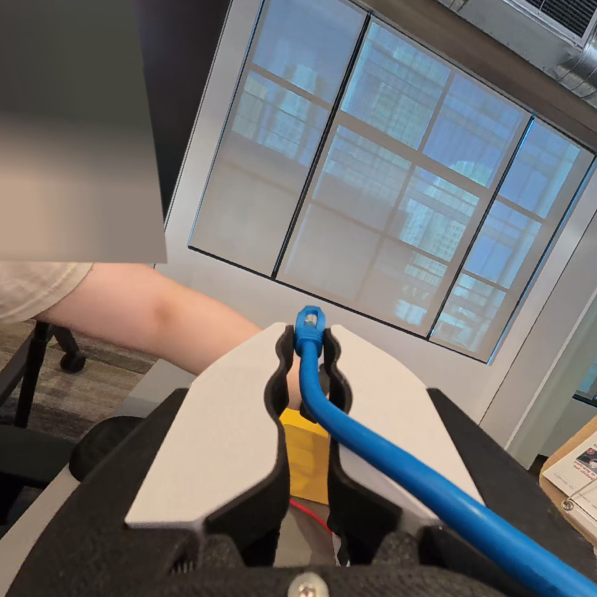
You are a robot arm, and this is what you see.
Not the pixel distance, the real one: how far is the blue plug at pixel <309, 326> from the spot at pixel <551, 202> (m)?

about 4.0 m

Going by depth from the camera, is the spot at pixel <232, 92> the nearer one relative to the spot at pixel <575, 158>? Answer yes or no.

yes

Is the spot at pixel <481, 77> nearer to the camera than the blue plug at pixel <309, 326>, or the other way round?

the blue plug at pixel <309, 326>

